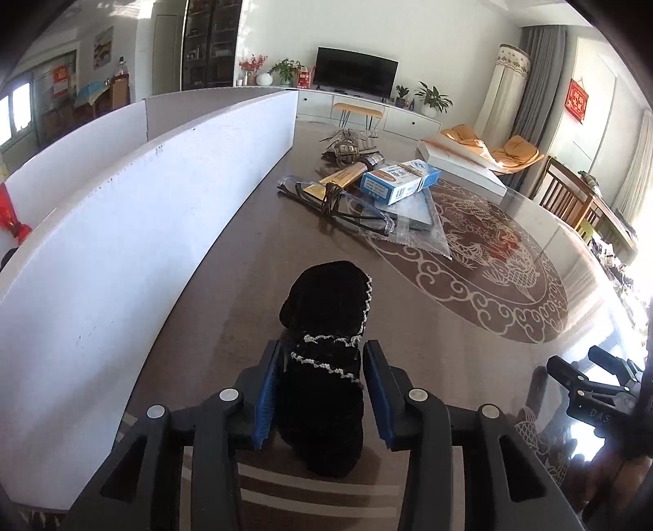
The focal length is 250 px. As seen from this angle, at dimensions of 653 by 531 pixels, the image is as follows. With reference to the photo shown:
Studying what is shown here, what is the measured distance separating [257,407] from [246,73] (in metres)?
3.345

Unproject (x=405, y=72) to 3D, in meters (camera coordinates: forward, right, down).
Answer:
(1.926, 0.928, -2.291)

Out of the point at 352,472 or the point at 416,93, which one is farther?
the point at 416,93

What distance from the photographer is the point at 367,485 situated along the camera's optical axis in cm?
10.0

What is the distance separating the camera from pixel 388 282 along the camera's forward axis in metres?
0.200

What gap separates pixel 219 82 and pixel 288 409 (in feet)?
11.337

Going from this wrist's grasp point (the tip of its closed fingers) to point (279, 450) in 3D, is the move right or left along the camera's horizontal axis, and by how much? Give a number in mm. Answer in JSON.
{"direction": "left", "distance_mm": 21}

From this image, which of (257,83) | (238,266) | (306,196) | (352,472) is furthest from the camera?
(257,83)

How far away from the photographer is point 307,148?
1.274ft

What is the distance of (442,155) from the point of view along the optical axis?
17.64 inches

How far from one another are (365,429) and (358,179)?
28.1 cm

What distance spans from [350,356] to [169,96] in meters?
0.482

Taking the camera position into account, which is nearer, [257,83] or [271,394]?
[271,394]

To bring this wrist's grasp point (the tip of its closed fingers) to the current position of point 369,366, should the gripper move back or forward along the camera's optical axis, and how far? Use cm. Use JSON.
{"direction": "back", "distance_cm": 3.2}

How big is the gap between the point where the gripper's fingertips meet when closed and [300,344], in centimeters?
3.0

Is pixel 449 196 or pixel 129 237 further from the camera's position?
pixel 449 196

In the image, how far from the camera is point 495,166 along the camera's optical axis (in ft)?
1.530

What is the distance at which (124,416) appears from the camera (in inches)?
3.90

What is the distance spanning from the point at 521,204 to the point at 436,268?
48.8 cm

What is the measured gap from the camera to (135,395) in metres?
0.110

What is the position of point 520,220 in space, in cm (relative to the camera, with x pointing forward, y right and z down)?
(37.4, 39.8, -12.4)

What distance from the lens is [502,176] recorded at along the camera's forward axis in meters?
1.896

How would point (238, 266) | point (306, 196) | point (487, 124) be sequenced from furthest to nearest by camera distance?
point (487, 124) → point (306, 196) → point (238, 266)

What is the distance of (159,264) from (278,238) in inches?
4.38

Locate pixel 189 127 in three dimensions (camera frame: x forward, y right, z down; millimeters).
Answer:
(114, -78, -92)

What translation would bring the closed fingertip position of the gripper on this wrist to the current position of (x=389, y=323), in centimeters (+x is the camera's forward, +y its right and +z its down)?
(4.3, 5.0, -0.6)

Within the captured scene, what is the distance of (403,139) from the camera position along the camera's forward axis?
2.365m
